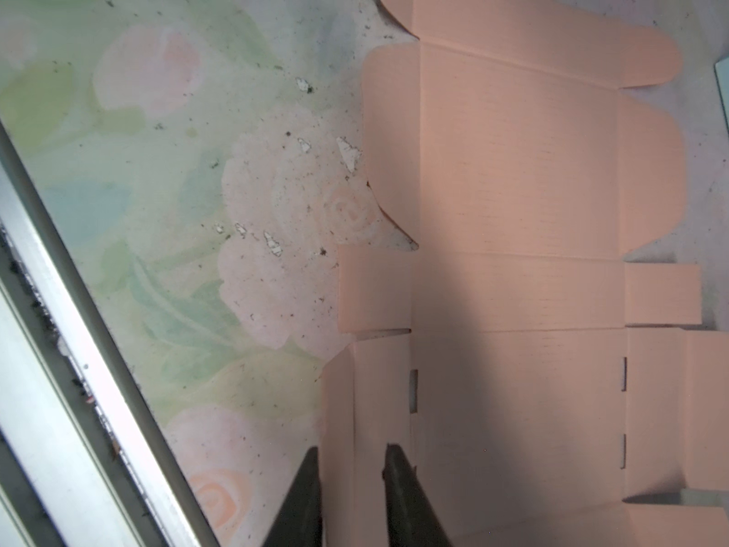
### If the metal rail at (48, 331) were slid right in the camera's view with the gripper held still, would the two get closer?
Yes.

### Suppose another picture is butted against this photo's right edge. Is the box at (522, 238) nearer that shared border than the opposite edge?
Yes.

